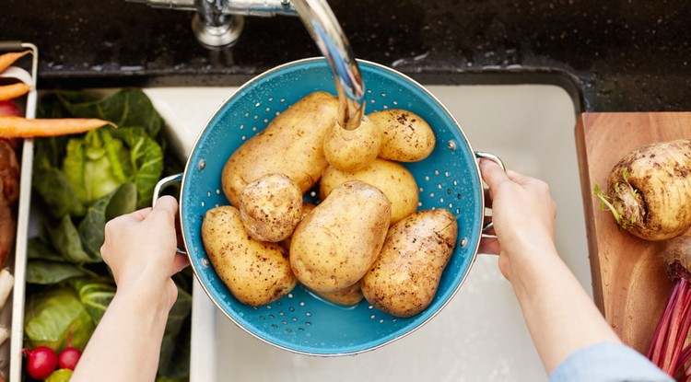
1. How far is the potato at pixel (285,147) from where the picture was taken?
34.2 inches
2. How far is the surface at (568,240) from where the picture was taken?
42.2 inches
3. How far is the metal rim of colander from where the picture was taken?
31.4 inches
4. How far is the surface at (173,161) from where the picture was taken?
40.5 inches
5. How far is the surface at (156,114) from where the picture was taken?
39.0 inches
